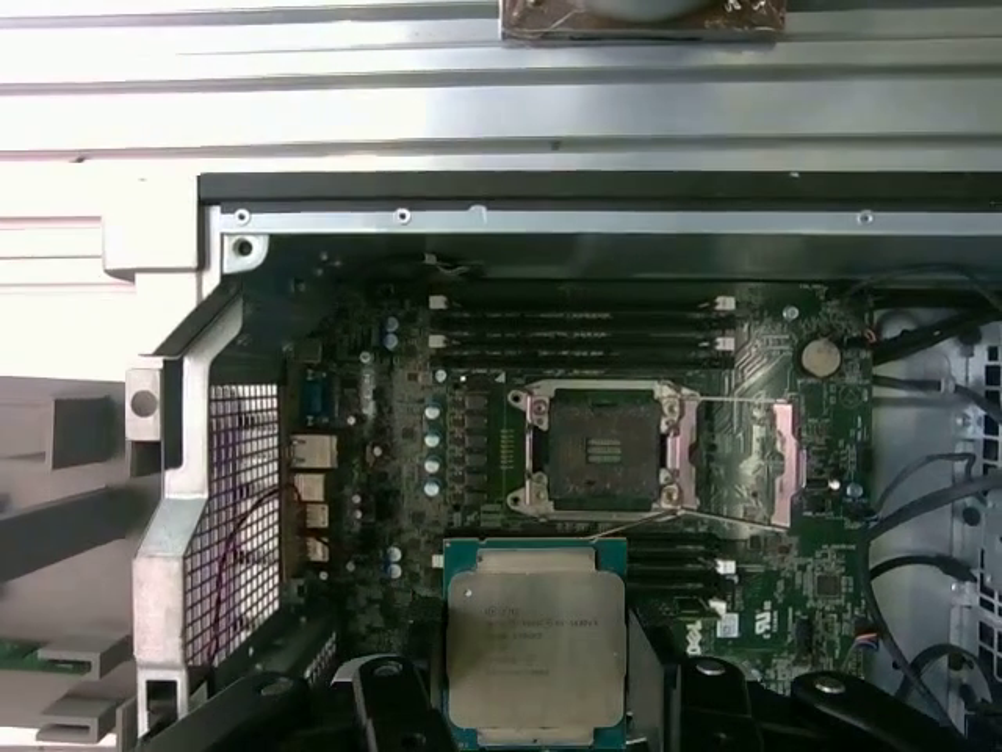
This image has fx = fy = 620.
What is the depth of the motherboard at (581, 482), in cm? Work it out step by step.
Real span ≈ 30.7 cm
Edges: (290, 476), (869, 489)
Apparent span = √((869 - 290)² + (489 - 476)²) = 579 px
Distance = focal length · real span / apparent span = 620 · 30.7 / 579 = 32.9 cm
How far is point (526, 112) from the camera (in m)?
0.360
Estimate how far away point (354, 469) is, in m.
0.344
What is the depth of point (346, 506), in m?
0.340
